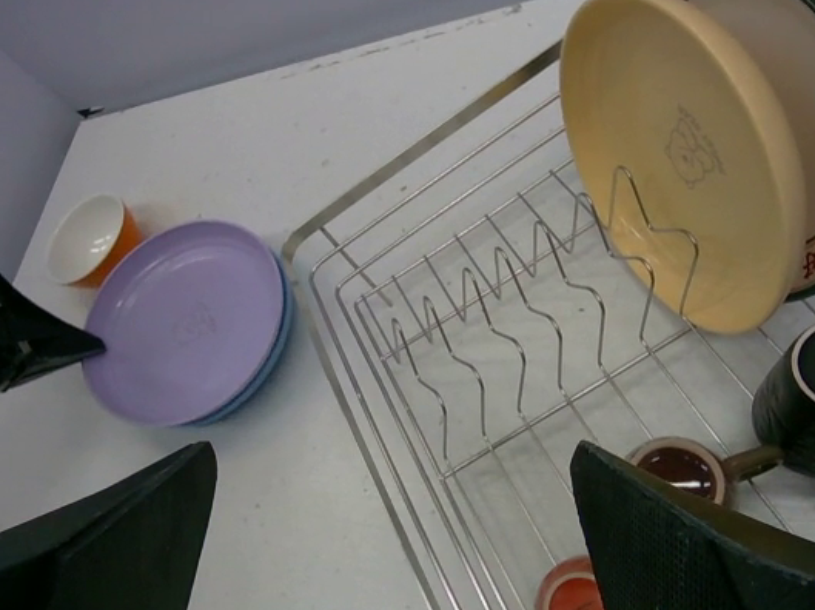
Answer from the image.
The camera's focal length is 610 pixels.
Q1. From the wrist camera's view, if the gripper slides right, is it moving toward or away from the brown mug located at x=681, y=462?
A1. toward

Q2. For someone standing in front of the camera and facing it, is the tan plate located at x=667, y=100 to their left or right?
A2. left

